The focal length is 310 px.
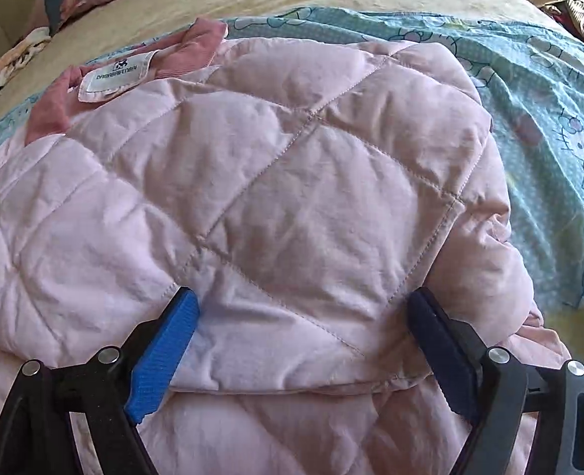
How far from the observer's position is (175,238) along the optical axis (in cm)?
11.3

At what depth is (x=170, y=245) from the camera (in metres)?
0.113

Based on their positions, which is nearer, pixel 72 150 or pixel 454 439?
pixel 454 439

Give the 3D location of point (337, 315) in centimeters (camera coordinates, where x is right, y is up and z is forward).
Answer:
(1.5, -2.6, 9.7)

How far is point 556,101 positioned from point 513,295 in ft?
0.776

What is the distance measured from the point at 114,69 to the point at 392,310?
32.1cm

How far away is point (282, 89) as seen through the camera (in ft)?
0.449

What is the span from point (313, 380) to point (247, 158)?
8.7 cm

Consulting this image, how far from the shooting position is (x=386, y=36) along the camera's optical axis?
0.248 meters

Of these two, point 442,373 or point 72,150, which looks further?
point 72,150

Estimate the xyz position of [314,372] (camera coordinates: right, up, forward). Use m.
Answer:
(0.007, -0.043, 0.091)

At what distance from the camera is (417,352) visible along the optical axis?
0.093 m

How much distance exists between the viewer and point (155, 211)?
0.118 meters

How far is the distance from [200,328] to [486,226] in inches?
4.41

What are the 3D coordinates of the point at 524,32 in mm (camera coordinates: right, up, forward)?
(320, 274, 254)

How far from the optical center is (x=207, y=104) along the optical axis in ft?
0.453

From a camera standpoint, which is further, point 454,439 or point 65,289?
point 65,289

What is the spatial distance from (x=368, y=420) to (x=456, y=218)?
0.260ft

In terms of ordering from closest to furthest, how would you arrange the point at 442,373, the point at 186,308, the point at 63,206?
the point at 442,373
the point at 186,308
the point at 63,206

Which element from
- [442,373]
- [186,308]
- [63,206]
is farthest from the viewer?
[63,206]

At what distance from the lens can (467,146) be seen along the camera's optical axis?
11.2 centimetres

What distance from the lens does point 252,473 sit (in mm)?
85

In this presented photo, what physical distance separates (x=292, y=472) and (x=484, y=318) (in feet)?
0.282
